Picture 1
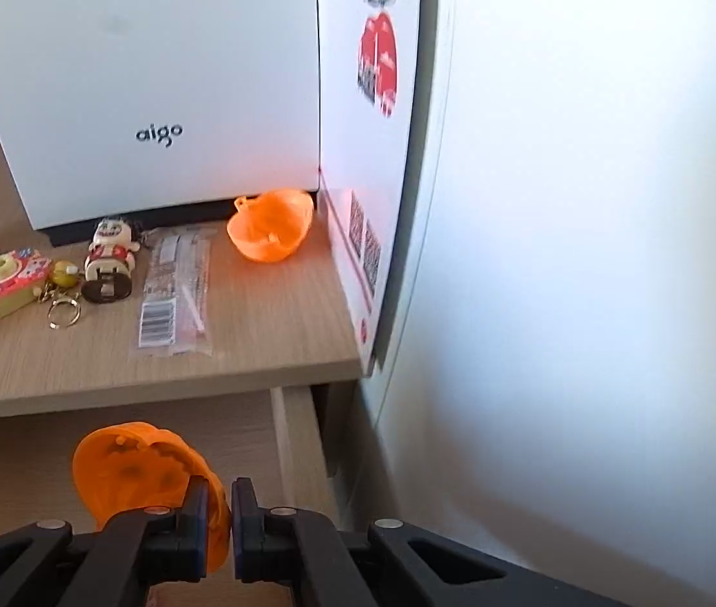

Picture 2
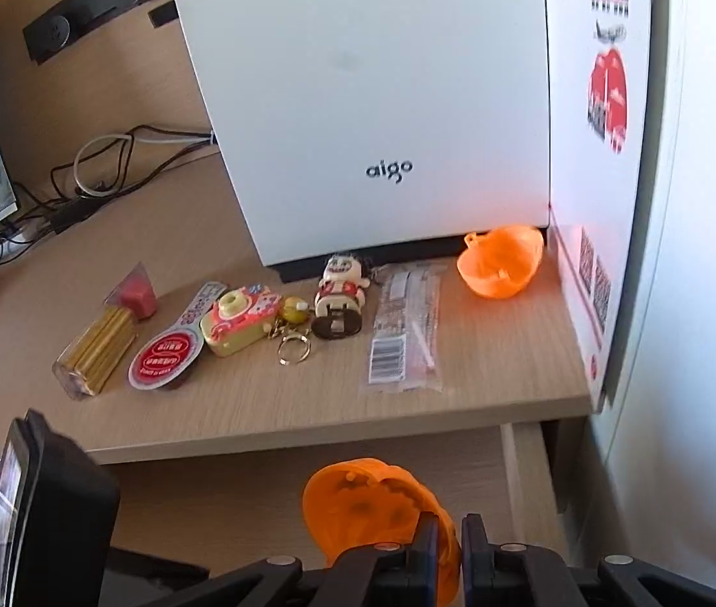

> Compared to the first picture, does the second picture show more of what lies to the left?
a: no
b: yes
b
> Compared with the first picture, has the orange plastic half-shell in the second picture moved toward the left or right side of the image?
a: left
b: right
b
